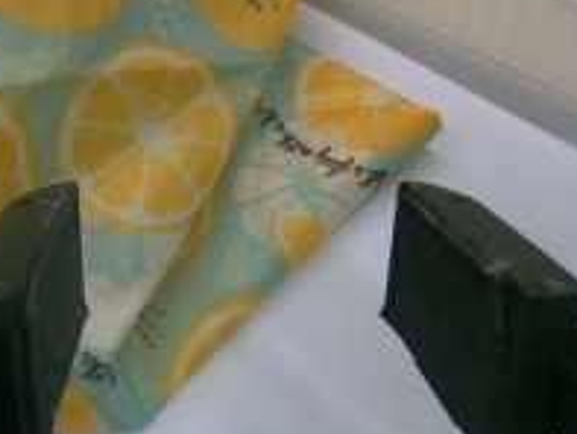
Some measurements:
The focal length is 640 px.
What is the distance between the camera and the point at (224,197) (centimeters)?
around 18.2 cm
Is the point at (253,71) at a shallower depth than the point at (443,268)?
no
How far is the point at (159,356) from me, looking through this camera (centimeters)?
around 16.5 cm
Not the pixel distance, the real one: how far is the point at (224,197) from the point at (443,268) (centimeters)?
around 10.2 cm
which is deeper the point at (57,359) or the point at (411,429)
the point at (411,429)
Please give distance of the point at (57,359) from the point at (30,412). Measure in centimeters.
around 1.1 cm
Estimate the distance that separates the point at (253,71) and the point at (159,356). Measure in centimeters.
around 8.5 cm
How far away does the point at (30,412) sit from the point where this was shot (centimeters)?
around 6.8 cm
